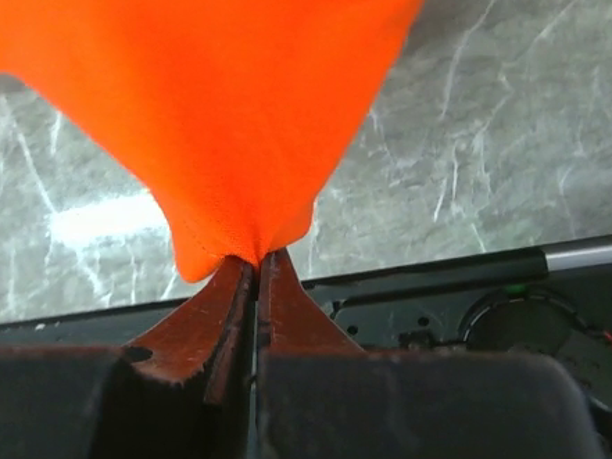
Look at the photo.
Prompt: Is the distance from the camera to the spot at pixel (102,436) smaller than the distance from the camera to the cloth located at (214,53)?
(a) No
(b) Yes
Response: b

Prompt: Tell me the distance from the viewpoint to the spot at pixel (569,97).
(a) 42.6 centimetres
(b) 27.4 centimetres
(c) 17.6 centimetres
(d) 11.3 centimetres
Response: b

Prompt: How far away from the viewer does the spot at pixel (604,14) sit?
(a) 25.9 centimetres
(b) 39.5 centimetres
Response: a

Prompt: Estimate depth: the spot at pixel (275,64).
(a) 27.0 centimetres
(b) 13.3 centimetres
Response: a

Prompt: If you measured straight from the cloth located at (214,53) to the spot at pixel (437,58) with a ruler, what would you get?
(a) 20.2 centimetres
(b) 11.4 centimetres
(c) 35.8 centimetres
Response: b

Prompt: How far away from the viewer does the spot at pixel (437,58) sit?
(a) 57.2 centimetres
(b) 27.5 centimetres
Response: b

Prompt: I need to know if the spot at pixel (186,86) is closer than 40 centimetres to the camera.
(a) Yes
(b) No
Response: a

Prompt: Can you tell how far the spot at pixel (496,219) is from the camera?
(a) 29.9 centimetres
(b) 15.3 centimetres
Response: a

